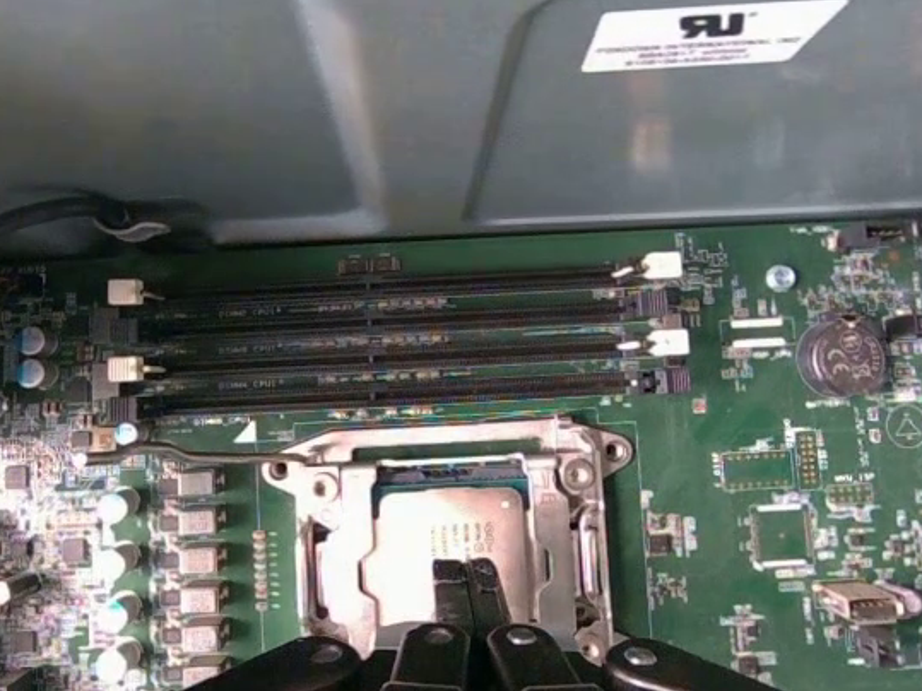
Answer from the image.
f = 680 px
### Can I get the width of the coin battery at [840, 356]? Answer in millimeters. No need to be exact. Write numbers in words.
Twenty-four millimetres

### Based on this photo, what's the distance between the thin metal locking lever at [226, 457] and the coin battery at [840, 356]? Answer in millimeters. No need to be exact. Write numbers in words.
One hundred seventy-two millimetres

